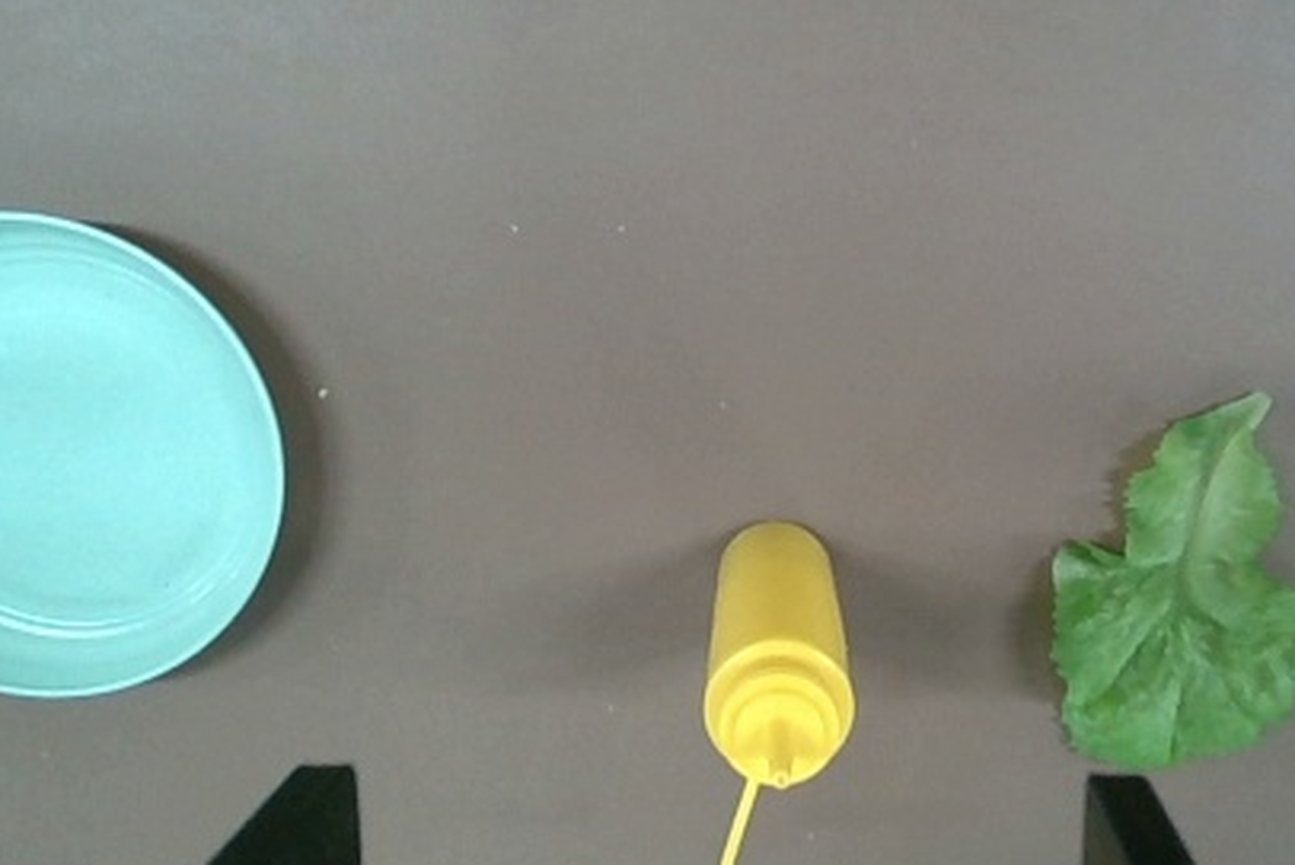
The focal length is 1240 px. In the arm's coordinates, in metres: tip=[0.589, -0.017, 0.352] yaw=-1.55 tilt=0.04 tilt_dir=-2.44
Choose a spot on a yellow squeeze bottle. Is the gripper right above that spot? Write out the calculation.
Yellow squeeze bottle: at (783, 700)
Spot straight below the gripper: (760, 374)
Gap right in the image ≈ 0.006 m
Gap up in the image ≈ -0.078 m
Image right, in the arm's axes = (cos(yaw), sin(yaw)) = (cos(-1.55), sin(-1.55)) = (0.021, -1.000)
Image up, in the arm's axes = (-sin(yaw), cos(yaw)) = (1.000, 0.021)
Move = gap right * image right + gap up * image up = 0.006 * (0.021, -1.000) + (-0.078) * (1.000, 0.021) = (-0.078, -0.008) m
Goal = tip + move = (0.589, -0.017) + (-0.078, -0.008) = (0.511, -0.025) m
Distance to move = sqrt((-0.078)^2 + (-0.008)^2) = 0.078 m
Lined up (within 0.02 m)? 0.078 >= 0.02, so no
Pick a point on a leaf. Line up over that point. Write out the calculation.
Leaf: at (1178, 636)
Spot straight below the gripper: (760, 374)
Gap right in the image ≈ 0.178 m
Gap up in the image ≈ -0.117 m
Image right, in the arm's axes = (cos(yaw), sin(yaw)) = (cos(-1.55), sin(-1.55)) = (0.021, -1.000)
Image up, in the arm's axes = (-sin(yaw), cos(yaw)) = (1.000, 0.021)
Move = gap right * image right + gap up * image up = 0.178 * (0.021, -1.000) + (-0.117) * (1.000, 0.021) = (-0.113, -0.180) m
Goal = tip + move = (0.589, -0.017) + (-0.113, -0.180) = (0.476, -0.197) m
Distance to move = sqrt((-0.113)^2 + (-0.180)^2) = 0.213 m
Already lined up (within 0.02 m)? 0.213 >= 0.02, so no
